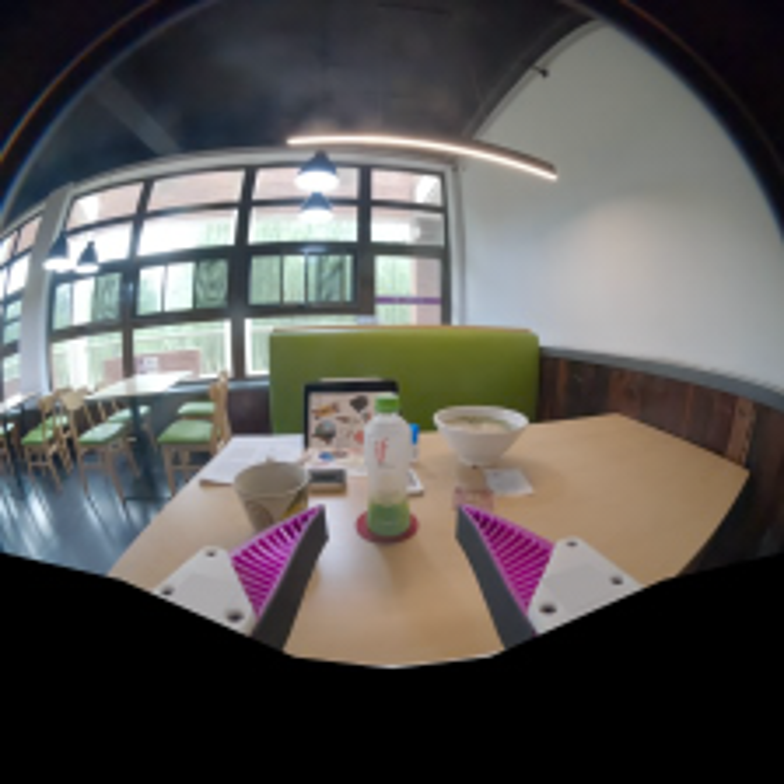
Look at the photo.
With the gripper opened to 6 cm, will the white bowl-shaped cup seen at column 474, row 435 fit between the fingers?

No

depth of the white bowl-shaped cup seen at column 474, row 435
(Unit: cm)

Around 53.8 cm

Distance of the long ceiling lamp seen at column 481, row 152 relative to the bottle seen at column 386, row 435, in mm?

Around 1278 mm

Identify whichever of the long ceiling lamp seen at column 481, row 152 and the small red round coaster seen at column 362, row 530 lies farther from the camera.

The long ceiling lamp

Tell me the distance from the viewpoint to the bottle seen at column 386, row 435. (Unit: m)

Around 0.360 m

